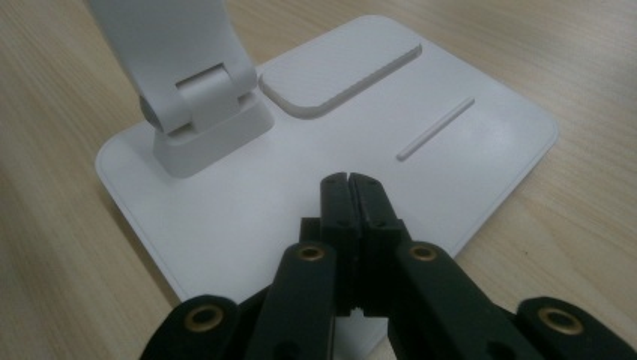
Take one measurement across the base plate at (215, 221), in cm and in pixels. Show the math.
Actual size ≈ 17.9 cm
Edge pixels: (138, 236), (545, 113)
Size in pixels = √((545 - 138)² + (236 - 113)²) = 425 px
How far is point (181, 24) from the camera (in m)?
0.100
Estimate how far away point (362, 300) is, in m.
0.078
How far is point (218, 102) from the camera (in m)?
0.115
